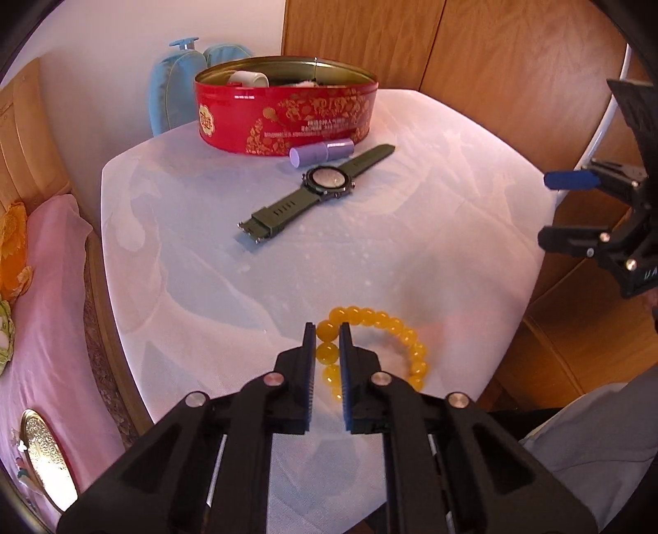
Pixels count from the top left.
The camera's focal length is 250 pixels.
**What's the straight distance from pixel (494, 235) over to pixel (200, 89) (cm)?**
Roughly 37.9 cm.

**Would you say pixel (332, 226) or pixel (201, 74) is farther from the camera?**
Pixel (201, 74).

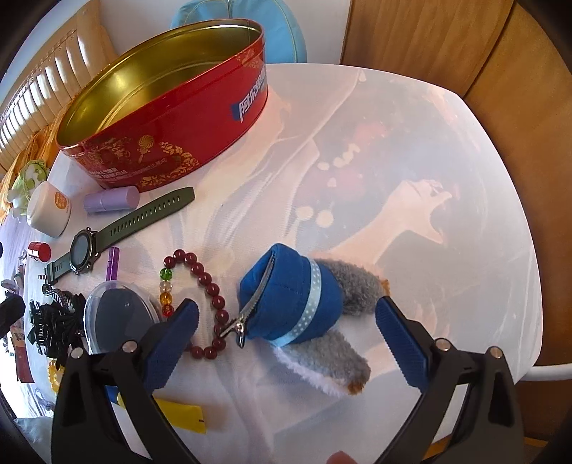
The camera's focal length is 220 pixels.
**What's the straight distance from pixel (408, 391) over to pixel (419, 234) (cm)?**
Roughly 12.7 cm.

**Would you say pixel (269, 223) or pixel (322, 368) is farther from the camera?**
Pixel (269, 223).

